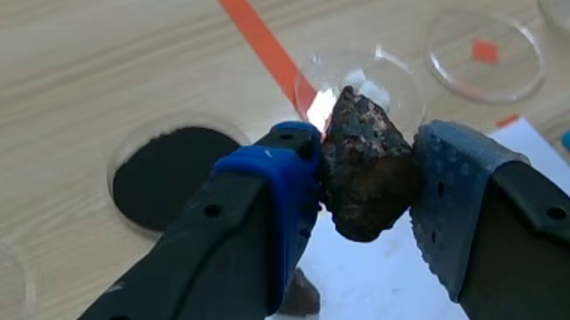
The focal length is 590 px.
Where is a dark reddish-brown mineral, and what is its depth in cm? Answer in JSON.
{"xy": [373, 176], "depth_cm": 12.7}
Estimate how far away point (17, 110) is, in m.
0.374
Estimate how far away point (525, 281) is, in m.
0.100
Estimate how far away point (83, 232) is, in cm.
32.9
